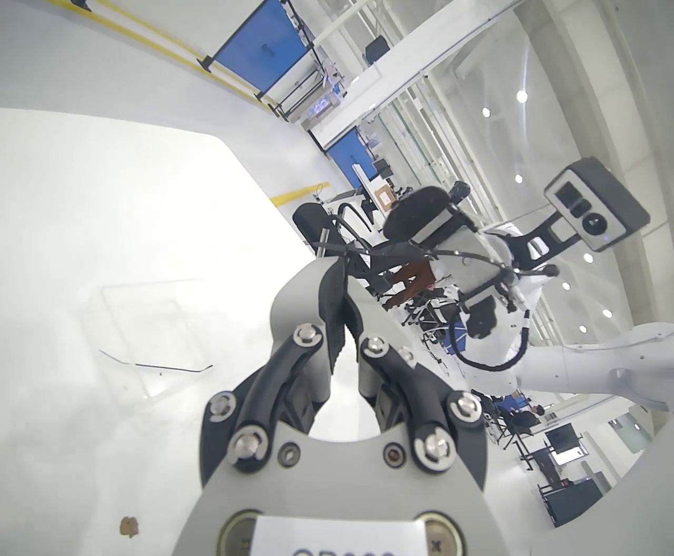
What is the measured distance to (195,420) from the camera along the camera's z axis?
0.22m

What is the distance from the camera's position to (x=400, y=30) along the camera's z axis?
385.4 cm

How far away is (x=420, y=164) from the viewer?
519.8 cm

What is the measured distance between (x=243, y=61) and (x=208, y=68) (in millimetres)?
489

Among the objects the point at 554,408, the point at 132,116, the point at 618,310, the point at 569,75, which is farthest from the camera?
the point at 554,408

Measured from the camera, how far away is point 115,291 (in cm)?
22.2

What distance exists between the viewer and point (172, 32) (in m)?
2.06

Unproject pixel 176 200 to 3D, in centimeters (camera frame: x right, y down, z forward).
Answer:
(-23.8, -11.1, 35.0)

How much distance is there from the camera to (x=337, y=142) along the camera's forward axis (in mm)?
4836

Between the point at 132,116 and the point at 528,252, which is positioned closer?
the point at 528,252

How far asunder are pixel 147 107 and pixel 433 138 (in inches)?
192.20

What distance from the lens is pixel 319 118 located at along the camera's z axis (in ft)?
14.65

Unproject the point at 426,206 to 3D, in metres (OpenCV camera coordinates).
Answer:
(0.072, -0.062, 0.214)

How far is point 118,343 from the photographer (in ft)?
0.67

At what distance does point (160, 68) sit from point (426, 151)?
4.55 metres

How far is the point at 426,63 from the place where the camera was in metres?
3.46

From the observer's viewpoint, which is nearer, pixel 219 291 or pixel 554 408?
pixel 219 291

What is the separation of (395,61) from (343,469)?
15.864ft

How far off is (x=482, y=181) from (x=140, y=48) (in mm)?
5359

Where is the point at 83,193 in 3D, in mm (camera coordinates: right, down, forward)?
(-265, -86, 240)

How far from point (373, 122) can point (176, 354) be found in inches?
227.78

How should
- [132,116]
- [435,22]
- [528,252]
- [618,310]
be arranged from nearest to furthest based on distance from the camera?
[528,252], [132,116], [435,22], [618,310]

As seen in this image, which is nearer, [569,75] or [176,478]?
[176,478]
